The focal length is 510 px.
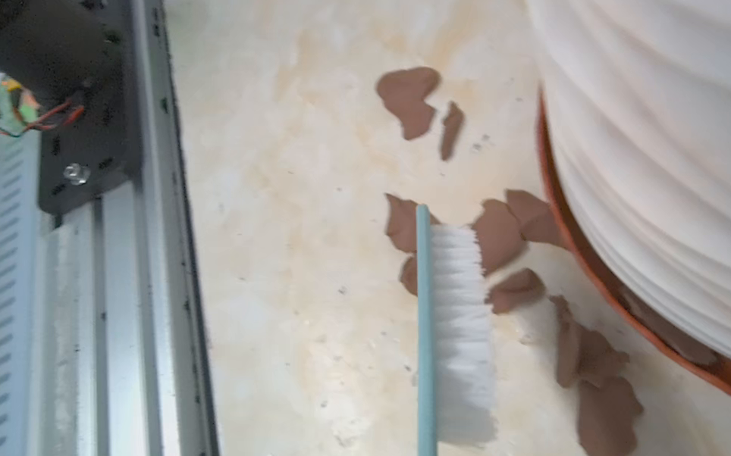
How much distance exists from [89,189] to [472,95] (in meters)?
0.237

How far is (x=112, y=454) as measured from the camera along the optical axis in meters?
0.261

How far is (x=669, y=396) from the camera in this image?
6.77 inches

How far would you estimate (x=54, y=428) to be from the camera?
0.280 metres

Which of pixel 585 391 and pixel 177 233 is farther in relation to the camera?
pixel 177 233

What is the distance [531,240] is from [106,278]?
0.236 metres

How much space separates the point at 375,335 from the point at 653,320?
0.368 ft

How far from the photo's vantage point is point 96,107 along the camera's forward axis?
349mm

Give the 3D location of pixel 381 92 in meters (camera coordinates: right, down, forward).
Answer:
(0.010, -0.068, 0.272)

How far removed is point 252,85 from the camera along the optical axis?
1.043ft

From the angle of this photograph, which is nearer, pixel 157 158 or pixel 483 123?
pixel 483 123

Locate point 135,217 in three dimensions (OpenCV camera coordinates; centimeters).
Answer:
(-13.3, -0.7, 31.5)

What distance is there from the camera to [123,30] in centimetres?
37.4

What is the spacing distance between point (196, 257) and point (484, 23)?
7.65 inches

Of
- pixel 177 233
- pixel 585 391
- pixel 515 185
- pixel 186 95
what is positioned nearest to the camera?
pixel 585 391

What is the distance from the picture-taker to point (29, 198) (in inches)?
14.03

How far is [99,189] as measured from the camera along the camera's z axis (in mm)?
329

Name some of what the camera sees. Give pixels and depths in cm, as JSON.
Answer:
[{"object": "brush", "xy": [463, 338], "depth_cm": 10.8}]
